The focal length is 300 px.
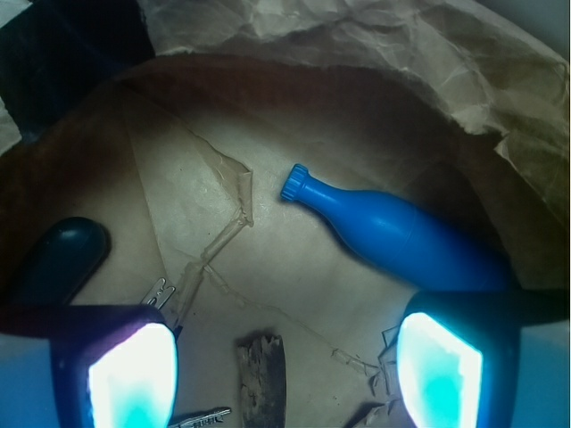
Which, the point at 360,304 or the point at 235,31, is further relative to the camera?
the point at 360,304

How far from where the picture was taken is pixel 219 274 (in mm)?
148

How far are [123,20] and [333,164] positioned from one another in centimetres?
10.8

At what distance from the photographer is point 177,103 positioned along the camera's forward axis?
0.144m

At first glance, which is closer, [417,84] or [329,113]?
[417,84]

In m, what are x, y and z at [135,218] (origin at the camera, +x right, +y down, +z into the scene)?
(-0.068, 0.000, 0.145)

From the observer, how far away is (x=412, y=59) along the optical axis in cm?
6.9

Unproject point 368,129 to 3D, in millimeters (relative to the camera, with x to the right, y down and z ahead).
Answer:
(43, -40, 131)

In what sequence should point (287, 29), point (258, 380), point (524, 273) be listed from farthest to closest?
point (258, 380), point (524, 273), point (287, 29)

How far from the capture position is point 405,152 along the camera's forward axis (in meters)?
0.132

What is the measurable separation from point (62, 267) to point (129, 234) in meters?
0.033

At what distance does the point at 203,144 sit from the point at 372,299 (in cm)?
11.8

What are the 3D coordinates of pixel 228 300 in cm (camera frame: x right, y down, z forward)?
(-2.1, 4.1, 14.8)

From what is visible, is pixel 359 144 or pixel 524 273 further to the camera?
pixel 359 144

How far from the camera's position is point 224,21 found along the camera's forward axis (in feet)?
0.220

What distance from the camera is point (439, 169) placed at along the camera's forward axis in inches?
5.15

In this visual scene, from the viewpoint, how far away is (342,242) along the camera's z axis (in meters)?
0.153

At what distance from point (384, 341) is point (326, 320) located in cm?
3.4

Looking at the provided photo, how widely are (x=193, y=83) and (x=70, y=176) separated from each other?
0.252ft

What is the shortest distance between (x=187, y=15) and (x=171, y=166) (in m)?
0.088

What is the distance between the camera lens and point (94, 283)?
0.143m

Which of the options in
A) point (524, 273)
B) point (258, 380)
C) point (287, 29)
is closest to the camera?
point (287, 29)

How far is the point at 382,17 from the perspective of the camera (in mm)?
63
